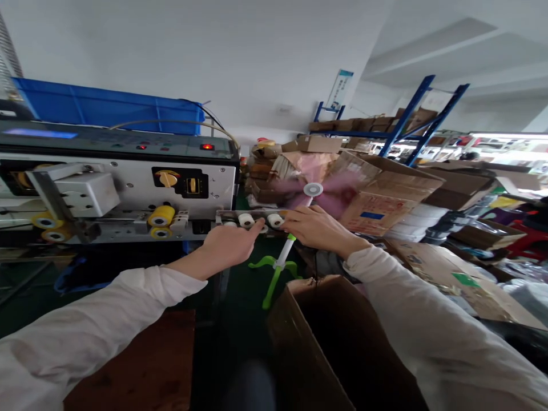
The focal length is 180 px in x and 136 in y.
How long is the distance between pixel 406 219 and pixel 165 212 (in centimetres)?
138.0

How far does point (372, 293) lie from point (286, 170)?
6.702 feet

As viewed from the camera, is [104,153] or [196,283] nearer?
[196,283]

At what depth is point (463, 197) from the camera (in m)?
1.10

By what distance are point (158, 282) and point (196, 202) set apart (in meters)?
0.21

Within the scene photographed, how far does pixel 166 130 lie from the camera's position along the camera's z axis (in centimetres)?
43.1

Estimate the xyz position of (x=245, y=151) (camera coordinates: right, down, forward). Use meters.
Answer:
(-0.514, -1.256, 3.154)

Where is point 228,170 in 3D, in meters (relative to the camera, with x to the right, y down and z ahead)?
(-0.090, -0.090, 0.343)

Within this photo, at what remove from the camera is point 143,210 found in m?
0.34

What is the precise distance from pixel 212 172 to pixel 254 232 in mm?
170

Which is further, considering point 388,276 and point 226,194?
point 226,194

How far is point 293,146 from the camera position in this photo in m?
2.91

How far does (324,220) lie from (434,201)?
1.21 meters

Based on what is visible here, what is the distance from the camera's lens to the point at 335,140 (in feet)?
7.13

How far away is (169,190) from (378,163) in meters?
1.40

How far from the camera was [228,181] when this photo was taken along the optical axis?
1.158ft

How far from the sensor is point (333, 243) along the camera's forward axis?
309mm

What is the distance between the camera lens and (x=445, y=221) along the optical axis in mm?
1523

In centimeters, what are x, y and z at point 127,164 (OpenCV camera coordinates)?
(-25.6, -9.6, 28.3)

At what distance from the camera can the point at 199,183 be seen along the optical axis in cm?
33.8
